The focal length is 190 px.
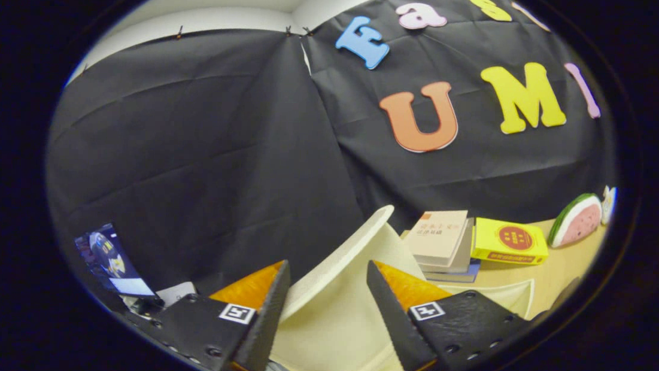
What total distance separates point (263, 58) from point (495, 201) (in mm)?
1353

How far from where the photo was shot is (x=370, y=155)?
0.902 metres

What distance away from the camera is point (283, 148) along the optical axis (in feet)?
2.727

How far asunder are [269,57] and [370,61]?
1.746ft

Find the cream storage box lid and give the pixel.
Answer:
(352,257)

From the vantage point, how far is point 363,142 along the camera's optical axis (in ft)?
2.993

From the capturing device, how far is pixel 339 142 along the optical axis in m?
0.960

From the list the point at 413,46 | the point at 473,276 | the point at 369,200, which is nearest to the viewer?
the point at 473,276

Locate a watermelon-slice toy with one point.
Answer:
(576,221)

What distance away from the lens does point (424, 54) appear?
572 millimetres

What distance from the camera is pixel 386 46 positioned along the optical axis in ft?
2.136

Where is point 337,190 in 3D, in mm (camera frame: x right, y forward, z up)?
(37, 933, -28)

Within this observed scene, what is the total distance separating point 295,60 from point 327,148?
2.031 feet

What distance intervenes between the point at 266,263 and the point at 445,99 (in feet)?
3.760

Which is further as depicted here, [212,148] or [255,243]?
[255,243]

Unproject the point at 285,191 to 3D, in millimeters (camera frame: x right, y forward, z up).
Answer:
(-192, 836, -33)

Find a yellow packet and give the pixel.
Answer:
[510,242]

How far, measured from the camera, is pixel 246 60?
27.37 inches

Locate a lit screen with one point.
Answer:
[109,261]

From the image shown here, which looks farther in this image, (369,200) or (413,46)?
(369,200)

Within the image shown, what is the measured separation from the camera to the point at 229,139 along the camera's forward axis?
2.332 ft
